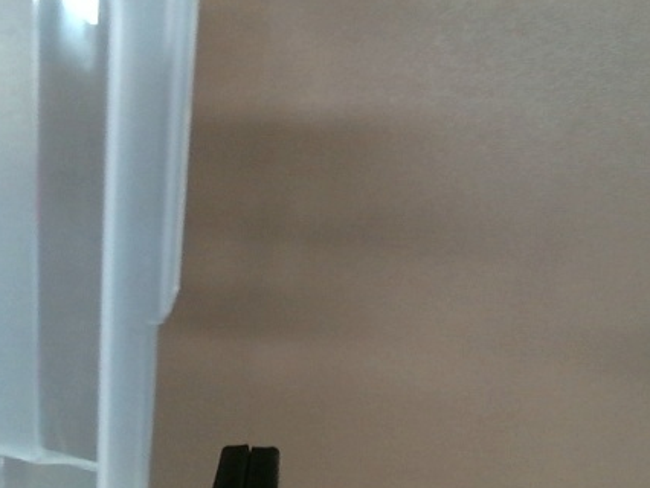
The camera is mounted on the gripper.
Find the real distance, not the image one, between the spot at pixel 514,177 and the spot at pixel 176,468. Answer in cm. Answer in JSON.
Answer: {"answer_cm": 25.7}
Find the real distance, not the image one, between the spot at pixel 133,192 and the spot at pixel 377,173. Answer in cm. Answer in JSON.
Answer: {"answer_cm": 14.2}
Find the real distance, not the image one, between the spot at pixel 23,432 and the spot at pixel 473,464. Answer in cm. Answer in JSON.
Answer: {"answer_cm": 23.8}
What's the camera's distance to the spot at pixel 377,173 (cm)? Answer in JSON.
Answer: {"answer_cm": 30.0}
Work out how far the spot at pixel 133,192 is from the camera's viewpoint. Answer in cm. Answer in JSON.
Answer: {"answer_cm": 19.0}
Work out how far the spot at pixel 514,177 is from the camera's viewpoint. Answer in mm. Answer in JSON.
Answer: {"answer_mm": 293}
